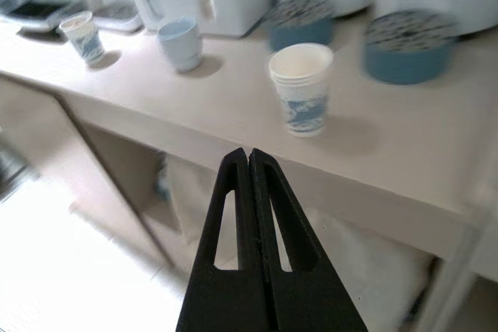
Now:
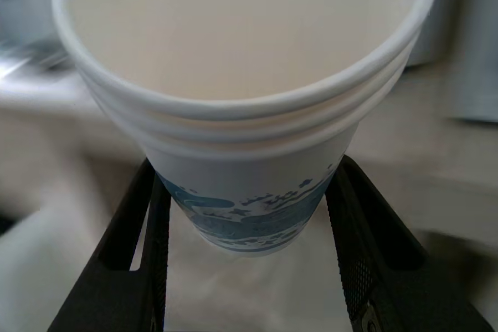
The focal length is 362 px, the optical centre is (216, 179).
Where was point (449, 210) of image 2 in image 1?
out of view
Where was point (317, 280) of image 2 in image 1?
[357, 276]
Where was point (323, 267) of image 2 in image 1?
[365, 265]
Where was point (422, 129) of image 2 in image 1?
out of view
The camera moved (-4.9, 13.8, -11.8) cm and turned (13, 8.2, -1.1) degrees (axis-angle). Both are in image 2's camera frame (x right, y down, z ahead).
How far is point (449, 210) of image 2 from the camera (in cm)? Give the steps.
In image 1: out of view, so can't triangulate
Depth by eye ≈ 47.8 cm
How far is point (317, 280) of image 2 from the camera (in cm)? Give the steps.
In image 1: (357, 276)
Lens distortion: small
With the camera's turn undone = (357, 276) rotated by (-13, -8.2, 1.1) degrees = (307, 367)
Shift in y = 367 - 280 = 87 px
Pixels from centre = 367 - 179 = 188 px
Depth = (focal length × move down - pixels from centre × move ahead) / shift = (362 × 13.8 - 188 × (-11.8)) / 87 = (4995.6 - (-2218.4)) / 87 = 7214 / 87 = 82.9 cm
